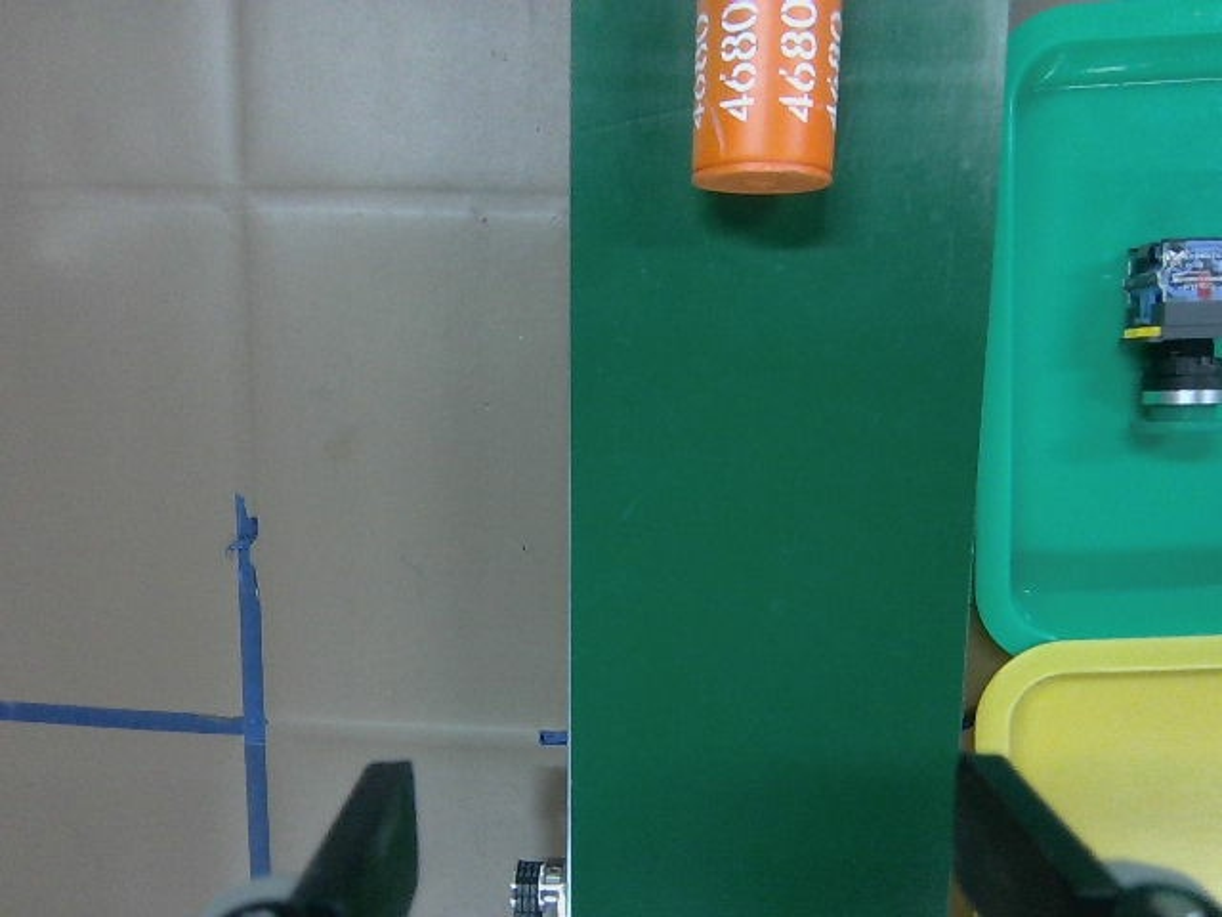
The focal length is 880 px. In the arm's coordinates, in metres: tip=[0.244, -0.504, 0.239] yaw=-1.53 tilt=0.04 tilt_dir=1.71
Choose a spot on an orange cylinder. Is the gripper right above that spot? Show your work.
Orange cylinder: at (766, 90)
Going straight down, the gripper lands at: (668, 573)
Offset right in the picture ≈ 0.032 m
Offset up in the picture ≈ 0.159 m
Picture right, in the arm's axes = (cos(yaw), sin(yaw)) = (cos(-1.53), sin(-1.53)) = (0.041, -0.999)
Picture up, in the arm's axes = (-sin(yaw), cos(yaw)) = (0.999, 0.041)
Move = offset right * picture right + offset up * picture up = 0.032 * (0.041, -0.999) + 0.159 * (0.999, 0.041) = (0.160, -0.025) m
New position = tip + move = (0.244, -0.504) + (0.160, -0.025) = (0.404, -0.529) m
Length of the move = sqrt(0.160^2 + (-0.025)^2) = 0.162 m
Lined up (within 0.02 m)? 0.162 >= 0.02, so no
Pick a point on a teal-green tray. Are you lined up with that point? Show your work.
Teal-green tray: at (1100, 495)
Going straight down, the gripper lands at: (668, 573)
Offset right in the picture ≈ 0.189 m
Offset up in the picture ≈ 0.016 m
Picture right, in the arm's axes = (cos(yaw), sin(yaw)) = (cos(-1.53), sin(-1.53)) = (0.041, -0.999)
Picture up, in the arm's axes = (-sin(yaw), cos(yaw)) = (0.999, 0.041)
Move = offset right * picture right + offset up * picture up = 0.189 * (0.041, -0.999) + 0.016 * (0.999, 0.041) = (0.024, -0.188) m
New position = tip + move = (0.244, -0.504) + (0.024, -0.188) = (0.268, -0.692) m
Length of the move = sqrt(0.024^2 + (-0.188)^2) = 0.190 m
Lined up (within 0.02 m)? 0.190 >= 0.02, so no
